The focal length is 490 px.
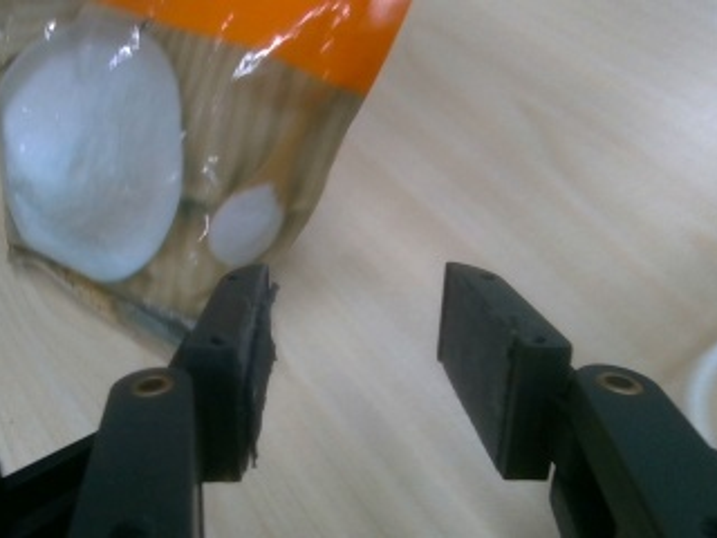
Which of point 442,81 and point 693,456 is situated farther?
point 442,81

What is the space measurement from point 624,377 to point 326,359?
0.110 meters

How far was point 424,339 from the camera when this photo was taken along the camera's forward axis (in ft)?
0.563

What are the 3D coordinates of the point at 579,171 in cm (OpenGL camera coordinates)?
(8.8, 3.9, -20.5)

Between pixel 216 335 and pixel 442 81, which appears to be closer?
pixel 216 335

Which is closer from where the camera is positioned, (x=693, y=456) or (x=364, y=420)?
(x=693, y=456)

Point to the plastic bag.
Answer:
(175, 144)

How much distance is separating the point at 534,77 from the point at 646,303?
0.115 m

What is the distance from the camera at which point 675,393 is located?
0.533 ft

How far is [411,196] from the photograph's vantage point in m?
0.200

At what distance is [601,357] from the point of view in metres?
0.168

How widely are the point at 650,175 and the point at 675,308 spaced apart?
5.8 centimetres

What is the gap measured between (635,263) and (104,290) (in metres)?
0.195

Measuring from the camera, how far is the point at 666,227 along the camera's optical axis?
192 millimetres

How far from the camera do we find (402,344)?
0.171m

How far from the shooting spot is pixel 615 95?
22.5 centimetres

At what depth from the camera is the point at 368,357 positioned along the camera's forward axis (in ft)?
0.553

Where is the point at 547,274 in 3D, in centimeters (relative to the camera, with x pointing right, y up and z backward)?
(6.8, -0.2, -18.3)
